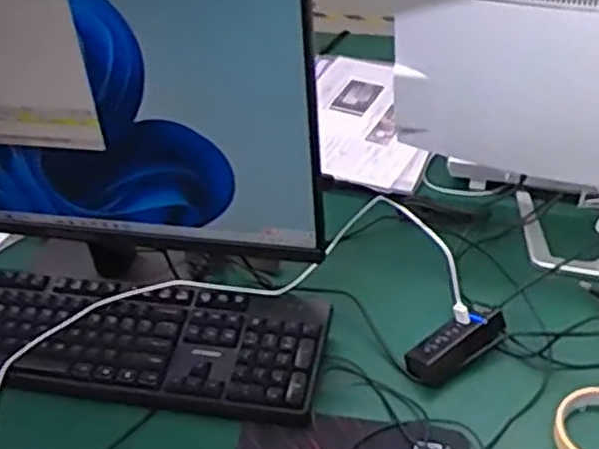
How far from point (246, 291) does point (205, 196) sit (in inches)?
5.76

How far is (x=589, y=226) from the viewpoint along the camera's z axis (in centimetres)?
93.3

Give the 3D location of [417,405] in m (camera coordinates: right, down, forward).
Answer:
(0.114, 0.175, 0.738)

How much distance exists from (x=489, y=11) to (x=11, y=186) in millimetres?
548

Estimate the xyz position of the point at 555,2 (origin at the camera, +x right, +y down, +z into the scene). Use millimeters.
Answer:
(268, -232, 798)

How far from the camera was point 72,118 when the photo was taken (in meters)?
0.735

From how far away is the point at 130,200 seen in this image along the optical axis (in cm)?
78.2

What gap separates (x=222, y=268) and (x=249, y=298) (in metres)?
0.132

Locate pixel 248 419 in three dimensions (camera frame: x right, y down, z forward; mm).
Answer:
(-49, 188, 735)

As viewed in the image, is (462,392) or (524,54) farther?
(524,54)

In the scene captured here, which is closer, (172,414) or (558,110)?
(172,414)

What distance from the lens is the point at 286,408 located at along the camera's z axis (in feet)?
2.378

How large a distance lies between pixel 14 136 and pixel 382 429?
46.9 cm

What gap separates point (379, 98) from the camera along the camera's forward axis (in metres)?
1.159

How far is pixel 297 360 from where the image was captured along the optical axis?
75.4cm

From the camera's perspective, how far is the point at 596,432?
0.714 metres

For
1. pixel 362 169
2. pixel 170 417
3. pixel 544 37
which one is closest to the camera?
pixel 170 417

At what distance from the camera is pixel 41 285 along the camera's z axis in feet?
2.903

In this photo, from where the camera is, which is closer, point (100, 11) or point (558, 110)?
point (100, 11)

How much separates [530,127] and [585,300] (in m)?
0.218

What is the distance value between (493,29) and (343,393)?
425 millimetres

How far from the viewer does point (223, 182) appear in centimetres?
72.6

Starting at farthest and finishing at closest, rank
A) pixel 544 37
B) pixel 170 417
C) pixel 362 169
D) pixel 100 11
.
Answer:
pixel 362 169, pixel 544 37, pixel 170 417, pixel 100 11
